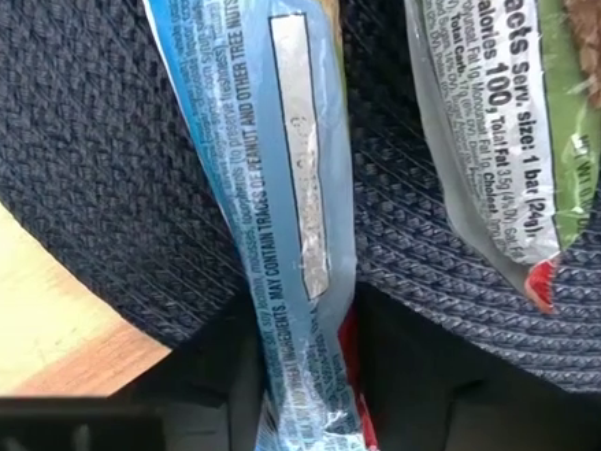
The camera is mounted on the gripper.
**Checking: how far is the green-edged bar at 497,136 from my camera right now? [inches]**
3.1

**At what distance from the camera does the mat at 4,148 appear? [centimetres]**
8.7

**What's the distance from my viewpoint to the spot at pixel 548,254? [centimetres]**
8.4

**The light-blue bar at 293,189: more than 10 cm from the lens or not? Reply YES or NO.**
NO

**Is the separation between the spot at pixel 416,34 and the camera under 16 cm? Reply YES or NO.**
YES

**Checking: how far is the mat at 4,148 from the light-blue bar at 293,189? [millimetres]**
61

